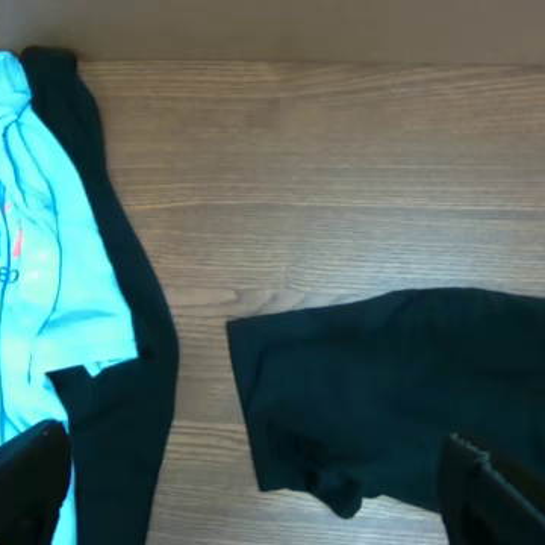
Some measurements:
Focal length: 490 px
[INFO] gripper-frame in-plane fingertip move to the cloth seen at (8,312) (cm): left by 21.9; down by 14.8
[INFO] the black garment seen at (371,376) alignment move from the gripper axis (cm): right by 10.0; down by 19.9
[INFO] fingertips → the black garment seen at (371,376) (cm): 35.7
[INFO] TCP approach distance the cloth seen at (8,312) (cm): 30.0
